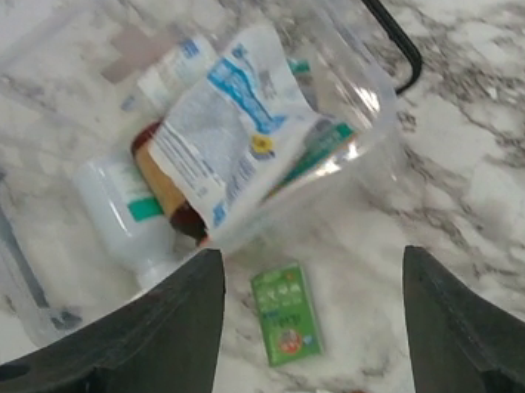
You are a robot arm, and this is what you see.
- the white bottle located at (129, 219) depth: 37 cm
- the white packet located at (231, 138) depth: 35 cm
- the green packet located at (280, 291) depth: 37 cm
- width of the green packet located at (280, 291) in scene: 3 cm
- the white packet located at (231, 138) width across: 10 cm
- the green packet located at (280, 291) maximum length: 6 cm
